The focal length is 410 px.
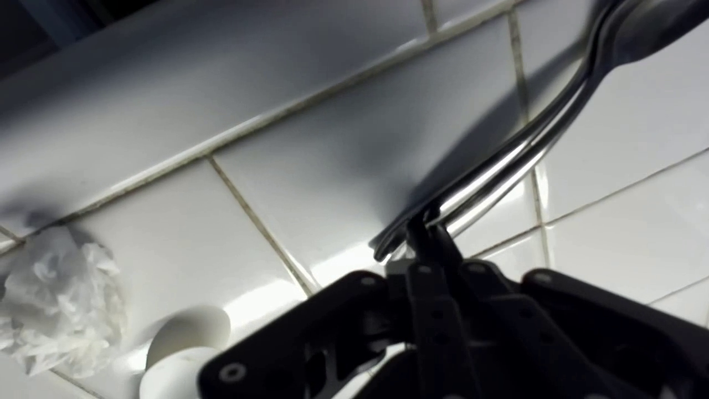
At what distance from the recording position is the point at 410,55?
134mm

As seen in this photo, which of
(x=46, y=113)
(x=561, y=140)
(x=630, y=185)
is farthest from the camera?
(x=630, y=185)

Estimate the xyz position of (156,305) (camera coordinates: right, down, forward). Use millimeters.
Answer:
(-84, 43, 169)

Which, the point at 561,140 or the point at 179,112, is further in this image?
the point at 561,140

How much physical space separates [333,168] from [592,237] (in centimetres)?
14.8

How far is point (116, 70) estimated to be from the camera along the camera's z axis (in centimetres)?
11.6

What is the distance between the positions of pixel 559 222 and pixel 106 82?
19.5cm

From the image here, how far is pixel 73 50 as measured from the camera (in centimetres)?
11.6

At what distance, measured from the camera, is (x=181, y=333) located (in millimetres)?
180

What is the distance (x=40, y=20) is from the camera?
0.646ft

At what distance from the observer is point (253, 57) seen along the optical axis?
0.400 feet

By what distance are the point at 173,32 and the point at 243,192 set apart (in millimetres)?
57

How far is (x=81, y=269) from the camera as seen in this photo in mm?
131

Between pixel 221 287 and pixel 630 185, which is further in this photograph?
pixel 630 185

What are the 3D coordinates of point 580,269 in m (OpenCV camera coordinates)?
(0.124, 0.037, 0.226)

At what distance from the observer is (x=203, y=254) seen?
16.0cm

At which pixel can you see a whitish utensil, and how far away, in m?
(183, 360), 0.180 m

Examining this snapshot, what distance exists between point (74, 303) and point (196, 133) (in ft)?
0.215
